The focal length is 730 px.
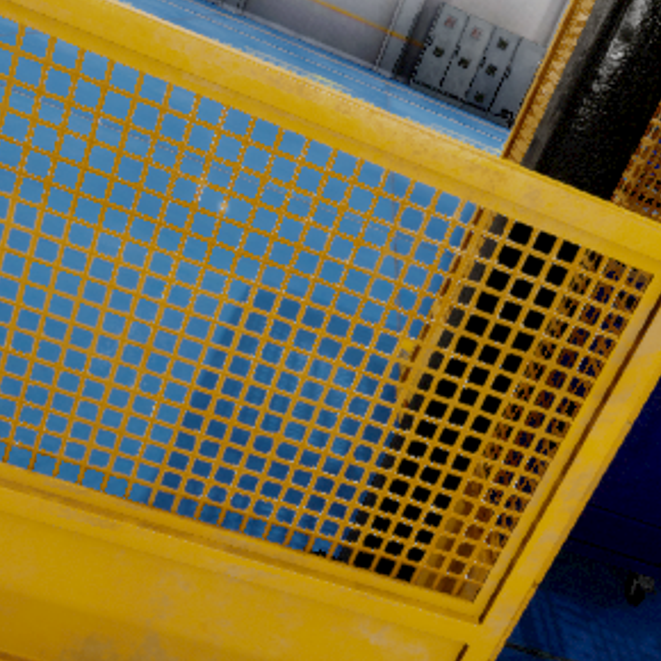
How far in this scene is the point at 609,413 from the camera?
4.70 feet

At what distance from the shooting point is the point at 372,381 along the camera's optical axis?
365cm

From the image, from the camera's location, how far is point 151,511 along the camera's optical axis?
1.63m

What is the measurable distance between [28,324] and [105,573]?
165cm

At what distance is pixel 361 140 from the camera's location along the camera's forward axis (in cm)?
124

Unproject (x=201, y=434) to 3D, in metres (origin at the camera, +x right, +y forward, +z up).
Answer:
(-0.25, 1.55, -0.20)

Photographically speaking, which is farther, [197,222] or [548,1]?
[548,1]

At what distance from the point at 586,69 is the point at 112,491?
6.17ft

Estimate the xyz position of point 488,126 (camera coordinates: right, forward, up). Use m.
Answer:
(3.86, 16.76, 4.94)

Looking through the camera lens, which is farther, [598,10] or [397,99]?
[397,99]

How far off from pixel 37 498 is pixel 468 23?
1779 centimetres

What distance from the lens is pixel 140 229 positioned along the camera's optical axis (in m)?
4.29

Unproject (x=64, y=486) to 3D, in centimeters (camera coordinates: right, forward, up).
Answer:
(-53, 162, -31)

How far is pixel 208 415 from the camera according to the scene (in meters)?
1.53

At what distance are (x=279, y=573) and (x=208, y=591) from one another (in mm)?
178

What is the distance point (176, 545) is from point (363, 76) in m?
15.8

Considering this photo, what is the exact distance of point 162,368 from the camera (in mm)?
3139

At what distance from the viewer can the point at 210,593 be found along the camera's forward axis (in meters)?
1.72

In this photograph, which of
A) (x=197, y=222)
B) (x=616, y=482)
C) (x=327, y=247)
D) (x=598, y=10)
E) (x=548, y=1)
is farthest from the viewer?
(x=548, y=1)

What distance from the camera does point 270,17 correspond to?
18.0 meters

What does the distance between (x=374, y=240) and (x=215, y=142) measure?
14.6 feet

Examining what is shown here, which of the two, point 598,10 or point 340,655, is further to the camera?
point 340,655

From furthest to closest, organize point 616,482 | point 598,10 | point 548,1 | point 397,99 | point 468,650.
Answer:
point 548,1 > point 397,99 > point 616,482 > point 468,650 > point 598,10
